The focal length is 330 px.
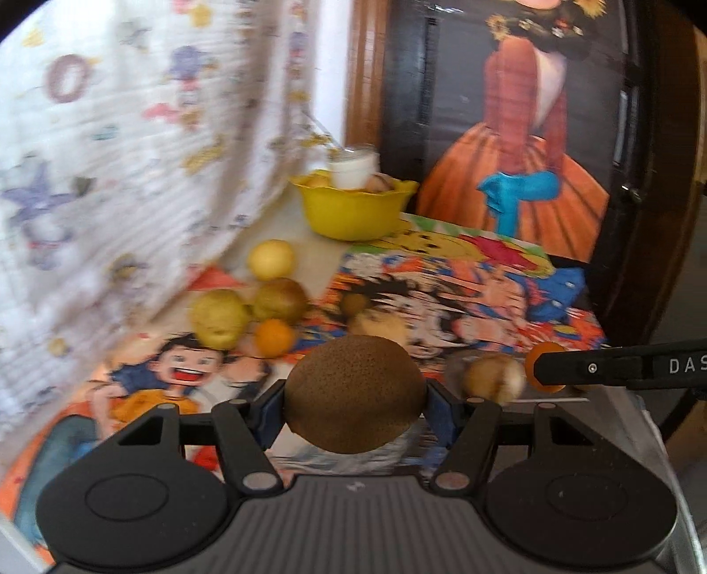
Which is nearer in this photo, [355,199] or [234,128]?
[234,128]

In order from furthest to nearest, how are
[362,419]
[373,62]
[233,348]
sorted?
[373,62] → [233,348] → [362,419]

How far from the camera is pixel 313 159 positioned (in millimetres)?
611

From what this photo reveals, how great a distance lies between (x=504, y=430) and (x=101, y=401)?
0.921ft

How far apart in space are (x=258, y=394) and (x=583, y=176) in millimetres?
1002

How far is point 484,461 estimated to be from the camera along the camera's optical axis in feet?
0.214

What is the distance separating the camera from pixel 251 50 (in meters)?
0.276

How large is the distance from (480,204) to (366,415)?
0.870m

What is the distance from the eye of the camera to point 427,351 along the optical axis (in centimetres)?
31.4

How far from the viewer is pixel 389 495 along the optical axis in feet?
0.182

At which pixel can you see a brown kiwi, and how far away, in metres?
[353, 393], 0.122 metres

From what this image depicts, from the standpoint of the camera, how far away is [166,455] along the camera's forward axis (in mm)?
61

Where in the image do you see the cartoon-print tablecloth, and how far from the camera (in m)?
(463,282), 0.433 m

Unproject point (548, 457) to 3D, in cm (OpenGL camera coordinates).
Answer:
(4.5, -3.5, -6.1)

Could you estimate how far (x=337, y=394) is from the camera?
12.2 centimetres

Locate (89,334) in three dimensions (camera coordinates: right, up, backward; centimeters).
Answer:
(-18.9, -2.0, -17.6)

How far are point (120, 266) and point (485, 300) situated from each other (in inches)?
15.92

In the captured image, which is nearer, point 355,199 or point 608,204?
point 355,199

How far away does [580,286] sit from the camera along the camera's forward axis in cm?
40.5
